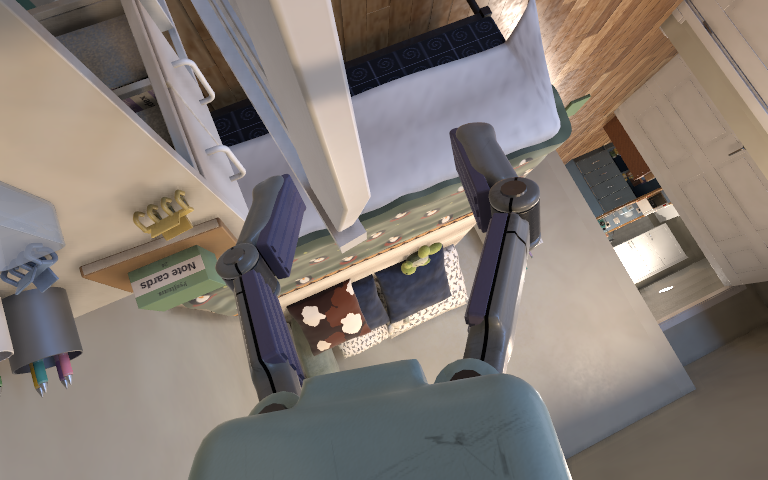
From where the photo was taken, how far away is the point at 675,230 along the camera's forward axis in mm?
8251

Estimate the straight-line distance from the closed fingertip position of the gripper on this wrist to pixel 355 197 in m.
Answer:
0.112

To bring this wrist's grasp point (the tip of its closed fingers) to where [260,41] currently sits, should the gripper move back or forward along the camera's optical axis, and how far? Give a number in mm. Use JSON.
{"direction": "forward", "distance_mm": 56}

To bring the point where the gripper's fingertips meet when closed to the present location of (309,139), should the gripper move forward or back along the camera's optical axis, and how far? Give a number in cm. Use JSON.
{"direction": "forward", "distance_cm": 8.5}

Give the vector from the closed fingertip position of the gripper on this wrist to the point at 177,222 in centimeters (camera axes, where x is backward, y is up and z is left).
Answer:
(-35.1, 0.5, 24.4)

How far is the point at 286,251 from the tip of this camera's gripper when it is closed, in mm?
33

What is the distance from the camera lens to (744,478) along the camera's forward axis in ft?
6.514

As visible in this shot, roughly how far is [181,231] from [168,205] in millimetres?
38

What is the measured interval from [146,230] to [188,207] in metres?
0.061

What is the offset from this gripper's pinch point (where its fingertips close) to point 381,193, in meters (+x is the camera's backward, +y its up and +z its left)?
(-1.113, 0.128, 0.004)

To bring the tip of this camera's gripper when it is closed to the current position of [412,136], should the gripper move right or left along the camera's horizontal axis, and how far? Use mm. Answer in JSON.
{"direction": "right", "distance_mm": 95}

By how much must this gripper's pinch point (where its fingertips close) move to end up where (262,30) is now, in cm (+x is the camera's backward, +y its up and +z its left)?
(-3.4, 6.9, 4.6)

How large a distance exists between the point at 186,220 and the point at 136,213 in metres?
0.057

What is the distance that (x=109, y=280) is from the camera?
611 millimetres

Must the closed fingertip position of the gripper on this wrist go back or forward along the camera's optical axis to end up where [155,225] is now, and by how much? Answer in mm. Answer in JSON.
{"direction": "forward", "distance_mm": 362}

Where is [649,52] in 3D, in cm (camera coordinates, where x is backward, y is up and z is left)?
(-308.2, 144.0, -203.8)

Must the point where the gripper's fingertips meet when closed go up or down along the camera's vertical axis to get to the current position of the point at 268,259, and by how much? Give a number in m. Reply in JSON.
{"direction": "down", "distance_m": 0.021}

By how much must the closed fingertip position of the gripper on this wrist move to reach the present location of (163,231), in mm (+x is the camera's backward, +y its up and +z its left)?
(-353, -6, 261)

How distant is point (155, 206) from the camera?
498mm

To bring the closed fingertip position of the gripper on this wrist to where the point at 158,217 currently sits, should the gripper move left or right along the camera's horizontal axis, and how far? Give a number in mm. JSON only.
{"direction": "left", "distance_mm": 285}
